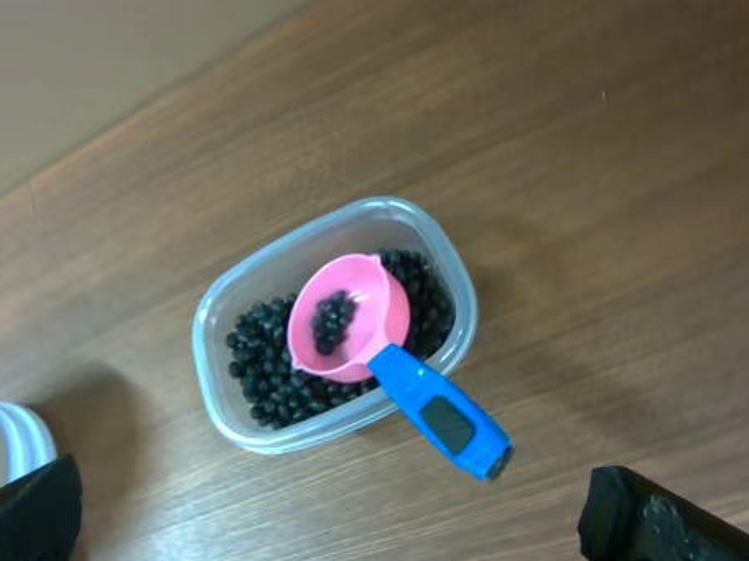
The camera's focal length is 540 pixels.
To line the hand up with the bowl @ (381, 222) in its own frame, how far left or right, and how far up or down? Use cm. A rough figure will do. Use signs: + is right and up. [2, -2]
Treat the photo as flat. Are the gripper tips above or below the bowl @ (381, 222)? Below.
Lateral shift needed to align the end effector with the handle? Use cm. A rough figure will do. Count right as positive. 5
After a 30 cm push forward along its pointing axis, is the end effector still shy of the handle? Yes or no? No.
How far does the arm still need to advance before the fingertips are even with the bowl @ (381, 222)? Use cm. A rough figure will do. 23
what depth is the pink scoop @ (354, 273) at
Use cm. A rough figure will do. 32
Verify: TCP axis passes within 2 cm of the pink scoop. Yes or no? No.
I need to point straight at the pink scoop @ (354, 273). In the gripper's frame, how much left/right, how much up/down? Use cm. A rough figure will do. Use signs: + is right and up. [1, -5]
